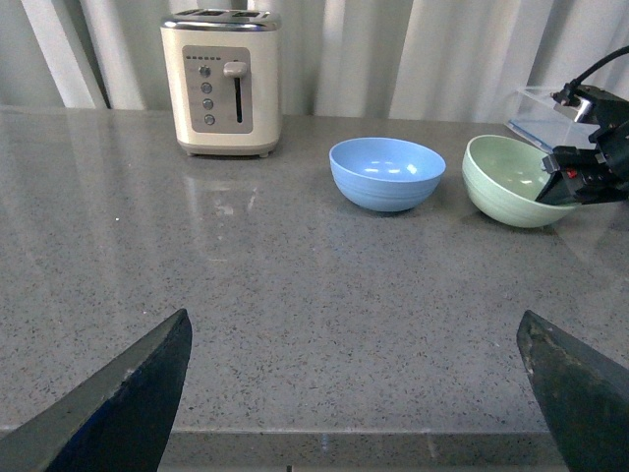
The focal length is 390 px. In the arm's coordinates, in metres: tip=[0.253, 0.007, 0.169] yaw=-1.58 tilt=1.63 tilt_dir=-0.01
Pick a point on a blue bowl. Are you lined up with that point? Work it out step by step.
Blue bowl: pixel (403, 162)
Spot straight below the gripper: below the image
Gap right in the image ≈ 0.107 m
Gap up in the image ≈ 0.413 m
Image right, in the arm's axes = (cos(yaw), sin(yaw)) = (cos(-1.58), sin(-1.58)) = (-0.009, -1.000)
Image up, in the arm's axes = (-sin(yaw), cos(yaw)) = (1.000, -0.009)
Move = gap right · image right + gap up · image up = 0.107 · (-0.009, -1.000) + 0.413 · (1.000, -0.009) = (0.412, -0.111) m
Goal = tip + move = (0.253, 0.007) + (0.412, -0.111) = (0.665, -0.104) m
Distance to move = √(0.412² + (-0.111)²) = 0.427 m
Lined up (within 0.02 m)? 0.427 ≥ 0.02, so no
